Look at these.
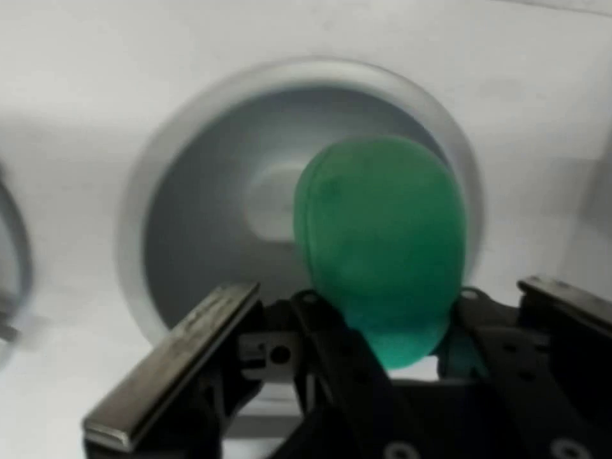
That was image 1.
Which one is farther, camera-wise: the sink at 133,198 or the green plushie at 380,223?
sink
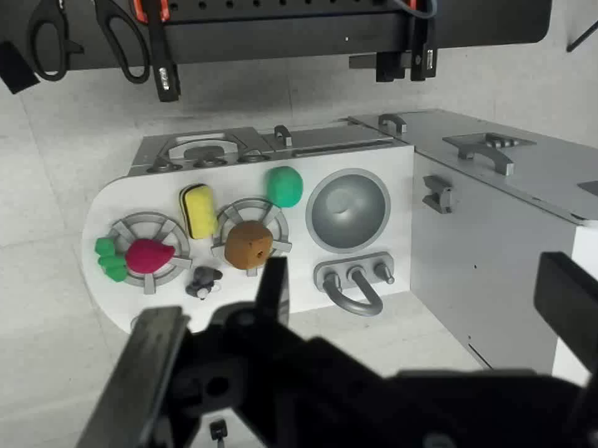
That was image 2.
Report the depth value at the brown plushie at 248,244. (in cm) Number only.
76.1
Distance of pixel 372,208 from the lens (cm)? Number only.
85.3
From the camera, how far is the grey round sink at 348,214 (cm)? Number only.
85.5
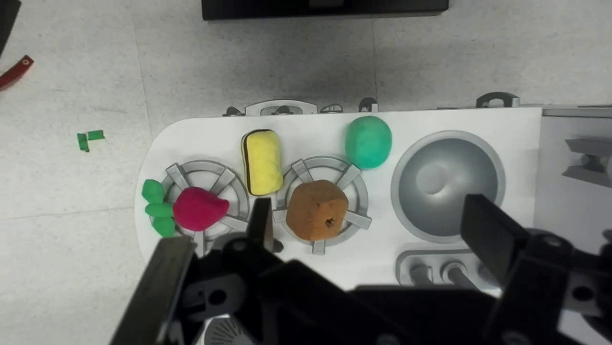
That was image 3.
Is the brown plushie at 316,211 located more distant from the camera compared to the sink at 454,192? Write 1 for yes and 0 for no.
0
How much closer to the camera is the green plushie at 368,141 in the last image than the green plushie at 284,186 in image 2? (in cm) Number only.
28.5
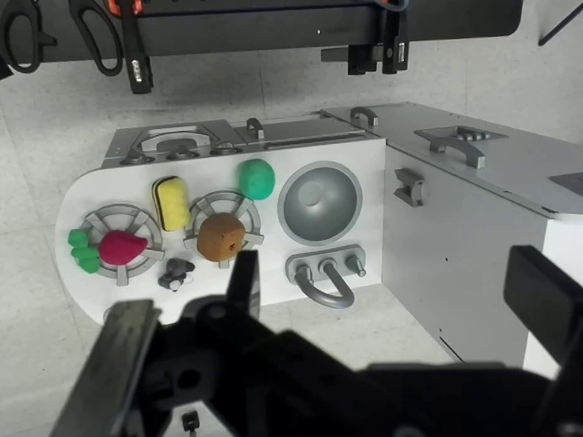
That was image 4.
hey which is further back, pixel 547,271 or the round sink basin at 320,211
round sink basin at 320,211
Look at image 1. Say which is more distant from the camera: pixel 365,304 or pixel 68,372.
pixel 68,372
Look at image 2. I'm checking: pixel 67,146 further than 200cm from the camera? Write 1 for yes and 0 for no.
0
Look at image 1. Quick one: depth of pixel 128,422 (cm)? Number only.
8.3
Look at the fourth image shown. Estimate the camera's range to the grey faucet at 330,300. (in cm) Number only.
79.7
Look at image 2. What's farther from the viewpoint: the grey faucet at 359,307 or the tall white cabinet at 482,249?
grey faucet
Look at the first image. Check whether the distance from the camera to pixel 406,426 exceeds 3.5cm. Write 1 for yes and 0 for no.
1
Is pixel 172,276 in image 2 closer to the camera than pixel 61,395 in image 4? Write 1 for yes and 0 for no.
1
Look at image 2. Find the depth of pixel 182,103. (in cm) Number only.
114.8
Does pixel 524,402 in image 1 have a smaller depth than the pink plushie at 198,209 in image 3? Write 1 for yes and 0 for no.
1
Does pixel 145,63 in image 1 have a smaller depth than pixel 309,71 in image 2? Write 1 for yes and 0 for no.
1
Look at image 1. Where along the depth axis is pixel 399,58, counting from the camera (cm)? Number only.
20.5
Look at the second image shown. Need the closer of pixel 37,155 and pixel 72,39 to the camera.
pixel 72,39
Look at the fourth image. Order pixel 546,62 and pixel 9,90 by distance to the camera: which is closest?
pixel 9,90
